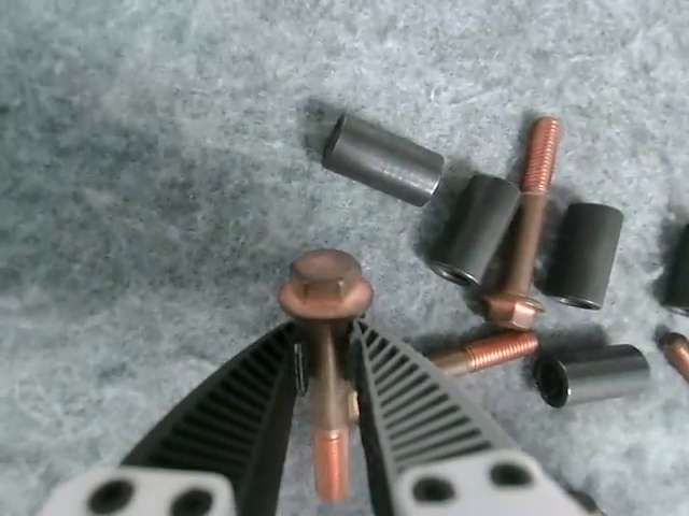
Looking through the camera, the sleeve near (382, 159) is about 5.7 in away.
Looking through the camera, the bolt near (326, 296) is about 4.4 in away.
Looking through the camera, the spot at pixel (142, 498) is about 2.8 in away.
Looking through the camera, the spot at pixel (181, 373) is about 5.6 in away.
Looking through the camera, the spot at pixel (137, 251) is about 5.5 in away.
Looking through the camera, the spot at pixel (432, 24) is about 6.6 in away.
